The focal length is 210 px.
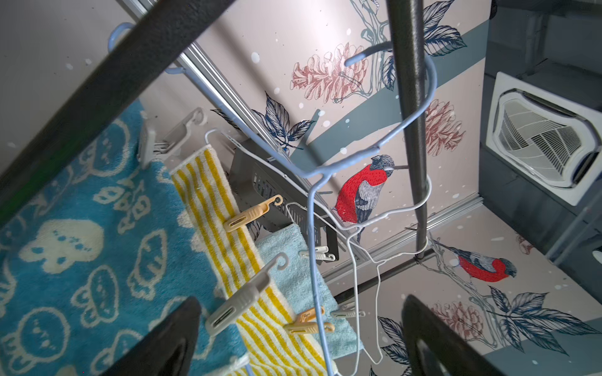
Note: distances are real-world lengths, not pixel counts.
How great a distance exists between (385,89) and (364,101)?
0.055 metres

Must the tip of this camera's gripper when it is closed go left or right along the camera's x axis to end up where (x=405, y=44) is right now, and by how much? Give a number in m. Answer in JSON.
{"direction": "right", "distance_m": 0.057}

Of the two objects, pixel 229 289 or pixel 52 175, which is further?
pixel 229 289

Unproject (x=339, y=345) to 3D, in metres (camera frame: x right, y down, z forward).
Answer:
(0.087, 0.331, 0.463)

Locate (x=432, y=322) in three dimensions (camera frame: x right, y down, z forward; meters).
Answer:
(0.047, 0.046, 0.075)

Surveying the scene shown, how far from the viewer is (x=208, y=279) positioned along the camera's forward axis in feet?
0.547

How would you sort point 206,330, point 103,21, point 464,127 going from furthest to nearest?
1. point 464,127
2. point 103,21
3. point 206,330

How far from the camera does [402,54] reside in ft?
0.390

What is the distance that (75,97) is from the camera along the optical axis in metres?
0.088

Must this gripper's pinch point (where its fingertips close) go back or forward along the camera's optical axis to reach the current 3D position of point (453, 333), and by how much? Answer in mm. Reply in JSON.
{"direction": "back", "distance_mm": 25}

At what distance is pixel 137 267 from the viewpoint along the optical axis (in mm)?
183

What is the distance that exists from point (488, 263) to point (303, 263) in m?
0.728

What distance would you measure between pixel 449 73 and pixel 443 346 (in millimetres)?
624

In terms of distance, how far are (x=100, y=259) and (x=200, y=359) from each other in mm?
133

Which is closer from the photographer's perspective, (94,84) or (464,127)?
(94,84)

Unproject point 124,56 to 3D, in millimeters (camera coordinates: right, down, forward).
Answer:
(-68, -46, 82)

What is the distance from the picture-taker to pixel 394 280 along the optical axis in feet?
2.887

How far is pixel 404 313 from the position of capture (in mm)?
92

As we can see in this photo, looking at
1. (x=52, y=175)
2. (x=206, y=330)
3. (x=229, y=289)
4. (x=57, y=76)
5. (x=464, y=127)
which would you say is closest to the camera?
(x=52, y=175)

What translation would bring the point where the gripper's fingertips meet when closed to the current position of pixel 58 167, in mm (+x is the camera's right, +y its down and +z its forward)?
(-118, -58, 7)

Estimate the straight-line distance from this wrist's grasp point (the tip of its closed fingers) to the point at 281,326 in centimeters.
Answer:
22.7

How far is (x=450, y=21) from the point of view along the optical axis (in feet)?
1.424

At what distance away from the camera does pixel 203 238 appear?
273 mm

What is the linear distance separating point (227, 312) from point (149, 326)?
0.084 meters

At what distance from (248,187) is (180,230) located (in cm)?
18.7

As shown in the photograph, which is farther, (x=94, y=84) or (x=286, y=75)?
(x=286, y=75)

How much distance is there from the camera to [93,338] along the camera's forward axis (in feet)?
0.658
